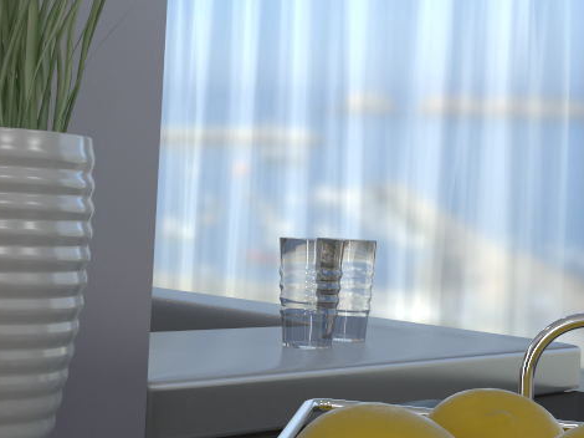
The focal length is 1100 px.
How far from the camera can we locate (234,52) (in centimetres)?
497

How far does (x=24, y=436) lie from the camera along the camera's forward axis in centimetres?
70

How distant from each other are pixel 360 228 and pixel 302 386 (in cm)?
330

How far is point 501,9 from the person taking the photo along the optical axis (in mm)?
4046

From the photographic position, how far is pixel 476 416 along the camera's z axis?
0.32 metres

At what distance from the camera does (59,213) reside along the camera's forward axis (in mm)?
694

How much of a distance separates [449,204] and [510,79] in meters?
0.51

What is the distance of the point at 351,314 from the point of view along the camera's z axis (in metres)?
1.30

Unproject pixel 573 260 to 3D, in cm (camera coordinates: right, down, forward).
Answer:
(93, 14, 384)

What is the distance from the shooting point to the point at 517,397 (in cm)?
33

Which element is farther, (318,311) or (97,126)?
(318,311)

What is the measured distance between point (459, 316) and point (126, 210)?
11.0 feet

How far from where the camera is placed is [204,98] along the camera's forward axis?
4997 millimetres

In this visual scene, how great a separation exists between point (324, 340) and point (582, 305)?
274 cm

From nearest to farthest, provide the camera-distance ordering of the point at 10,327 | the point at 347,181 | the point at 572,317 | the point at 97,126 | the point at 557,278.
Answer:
the point at 572,317, the point at 10,327, the point at 97,126, the point at 557,278, the point at 347,181

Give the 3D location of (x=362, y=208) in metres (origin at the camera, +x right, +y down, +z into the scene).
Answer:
(0.27, -0.04, 4.36)

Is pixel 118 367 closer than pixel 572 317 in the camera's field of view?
No

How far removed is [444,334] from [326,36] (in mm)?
3230

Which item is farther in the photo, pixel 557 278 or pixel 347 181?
pixel 347 181

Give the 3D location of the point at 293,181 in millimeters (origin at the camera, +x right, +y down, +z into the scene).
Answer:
(6, -160, 4669)

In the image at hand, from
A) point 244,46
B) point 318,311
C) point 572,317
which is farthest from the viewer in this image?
point 244,46

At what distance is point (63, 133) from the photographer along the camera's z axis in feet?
2.29

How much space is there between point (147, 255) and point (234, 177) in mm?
4042
